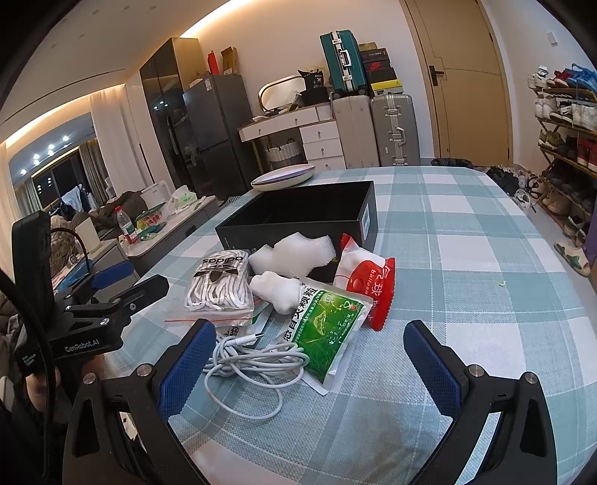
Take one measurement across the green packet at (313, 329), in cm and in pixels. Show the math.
True span ~ 4.9 cm
Endpoints: (291, 319), (347, 346)
Span in the image = sqrt((347 - 291)**2 + (346 - 319)**2) = 62 px
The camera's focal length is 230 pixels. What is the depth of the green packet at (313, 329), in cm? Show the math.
Distance from the camera = focal length * true span / span in the image = 230 * 4.9 / 62 = 18.2 cm
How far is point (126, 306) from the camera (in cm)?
11.5
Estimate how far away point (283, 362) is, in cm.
17.2
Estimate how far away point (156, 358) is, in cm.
21.6
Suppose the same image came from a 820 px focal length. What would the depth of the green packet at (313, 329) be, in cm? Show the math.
Distance from the camera = focal length * true span / span in the image = 820 * 4.9 / 62 = 64.8 cm
